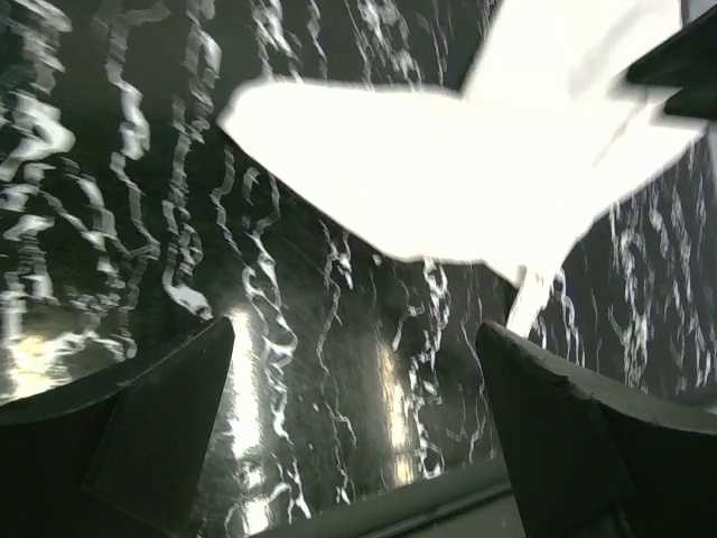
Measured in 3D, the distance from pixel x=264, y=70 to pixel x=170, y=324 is 212 mm.
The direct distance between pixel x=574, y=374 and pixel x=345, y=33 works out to 382 mm.
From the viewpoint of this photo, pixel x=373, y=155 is 387 mm away.
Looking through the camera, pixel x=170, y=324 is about 302 mm away.
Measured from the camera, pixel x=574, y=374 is 96 mm away.
